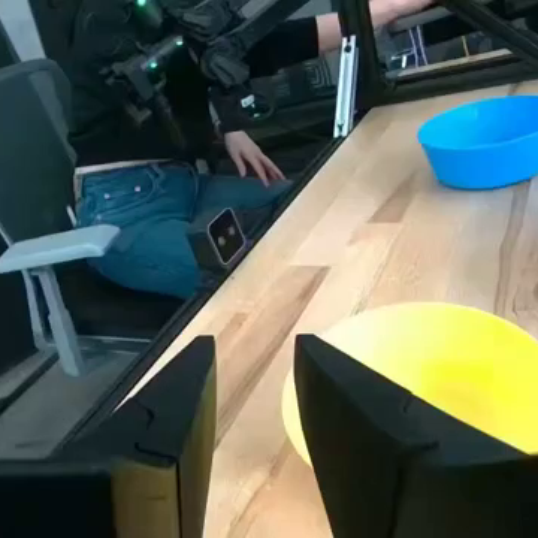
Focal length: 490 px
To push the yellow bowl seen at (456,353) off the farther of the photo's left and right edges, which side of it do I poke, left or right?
right
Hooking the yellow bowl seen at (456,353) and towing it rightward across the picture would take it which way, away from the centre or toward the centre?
away from the centre
